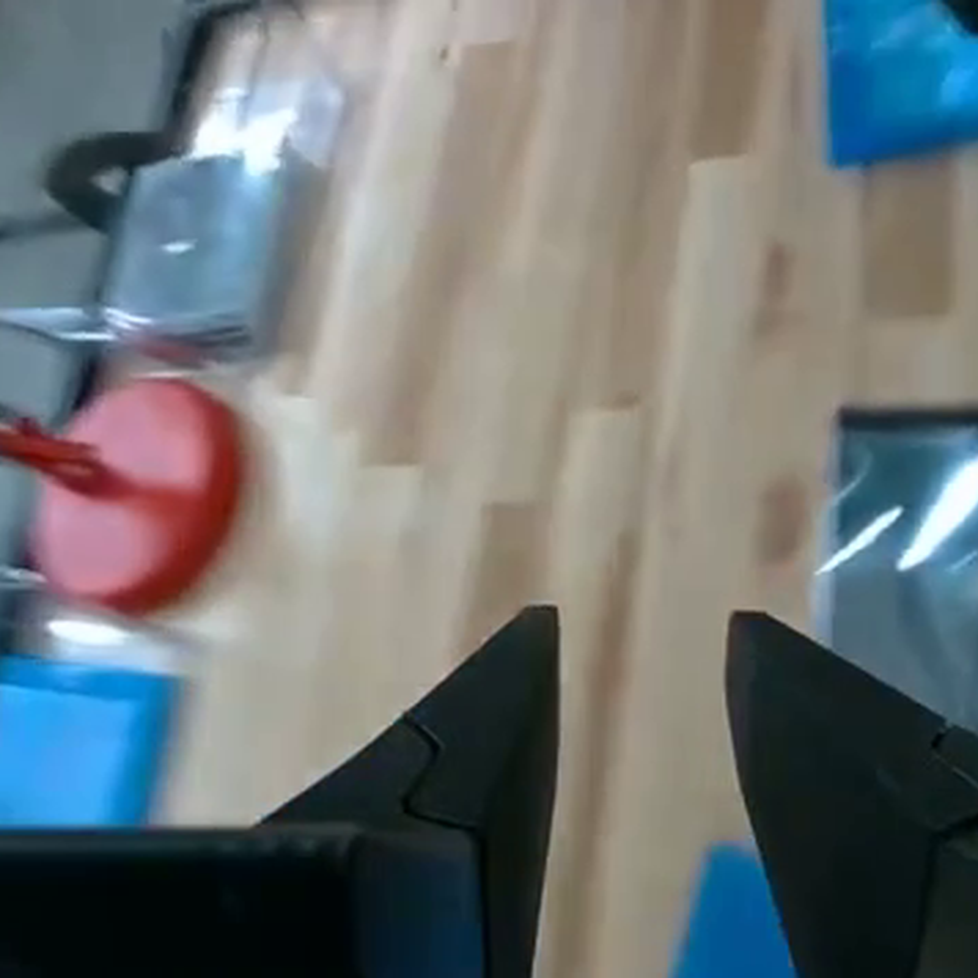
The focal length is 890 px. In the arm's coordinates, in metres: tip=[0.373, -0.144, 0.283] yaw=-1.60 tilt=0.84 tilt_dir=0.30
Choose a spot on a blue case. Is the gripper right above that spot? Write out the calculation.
Blue case: at (938, 86)
Going straight down, the gripper lands at: (848, 834)
Offset right in the picture ~ 0.086 m
Offset up in the picture ~ 0.336 m
Picture right, in the arm's axes = (cos(yaw), sin(yaw)) = (cos(-1.60), sin(-1.60)) = (-0.029, -1.000)
Picture up, in the arm's axes = (-sin(yaw), cos(yaw)) = (1.000, -0.029)
Move = offset right * picture right + offset up * picture up = 0.086 * (-0.029, -1.000) + 0.336 * (1.000, -0.029) = (0.334, -0.096) m
New position = tip + move = (0.373, -0.144) + (0.334, -0.096) = (0.707, -0.240) m
Distance to move = sqrt(0.334**2 + (-0.096)**2) = 0.348 m
Lined up (within 0.02 m)? 0.348 >= 0.02, so no
